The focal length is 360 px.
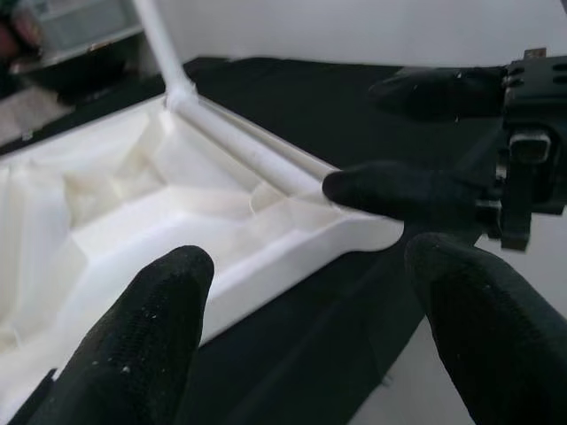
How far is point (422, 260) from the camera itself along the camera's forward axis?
94 mm

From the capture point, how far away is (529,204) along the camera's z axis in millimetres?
127

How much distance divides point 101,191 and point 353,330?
368mm

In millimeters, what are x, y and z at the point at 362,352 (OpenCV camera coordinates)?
(57, 105, 268)

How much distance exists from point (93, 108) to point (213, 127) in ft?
1.61

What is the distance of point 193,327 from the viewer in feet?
0.28

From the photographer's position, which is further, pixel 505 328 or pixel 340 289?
pixel 340 289

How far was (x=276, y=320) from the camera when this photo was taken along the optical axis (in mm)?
271

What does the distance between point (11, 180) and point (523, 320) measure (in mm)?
638

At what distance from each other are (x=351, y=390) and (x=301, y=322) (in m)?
0.06

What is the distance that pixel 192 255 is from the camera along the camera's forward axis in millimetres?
92

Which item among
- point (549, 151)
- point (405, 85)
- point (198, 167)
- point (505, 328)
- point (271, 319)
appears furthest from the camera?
point (198, 167)

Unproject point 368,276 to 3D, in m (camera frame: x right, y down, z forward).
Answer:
(0.063, 0.050, 0.279)

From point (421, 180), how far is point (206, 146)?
1.205 ft

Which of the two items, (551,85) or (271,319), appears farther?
(271,319)

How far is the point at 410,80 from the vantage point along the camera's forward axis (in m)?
0.18

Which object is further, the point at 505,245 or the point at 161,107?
the point at 161,107

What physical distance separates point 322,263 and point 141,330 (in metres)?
0.23

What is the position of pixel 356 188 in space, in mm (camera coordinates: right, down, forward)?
(30, -10, 154)

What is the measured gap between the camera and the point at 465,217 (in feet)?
0.44

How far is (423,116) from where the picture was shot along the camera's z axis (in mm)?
184

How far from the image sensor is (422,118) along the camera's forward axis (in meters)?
0.18

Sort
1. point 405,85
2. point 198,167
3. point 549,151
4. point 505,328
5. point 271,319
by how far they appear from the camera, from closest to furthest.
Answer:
point 505,328, point 549,151, point 405,85, point 271,319, point 198,167
